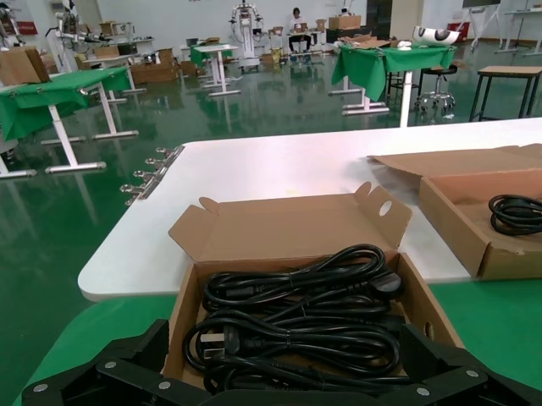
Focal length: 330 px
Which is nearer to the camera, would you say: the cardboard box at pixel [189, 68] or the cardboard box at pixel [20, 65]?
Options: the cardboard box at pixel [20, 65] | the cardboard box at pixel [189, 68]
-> the cardboard box at pixel [20, 65]
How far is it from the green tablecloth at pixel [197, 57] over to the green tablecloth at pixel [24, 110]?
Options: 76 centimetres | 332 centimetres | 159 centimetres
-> 332 centimetres
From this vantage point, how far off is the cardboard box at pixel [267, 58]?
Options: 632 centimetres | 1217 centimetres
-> 632 centimetres
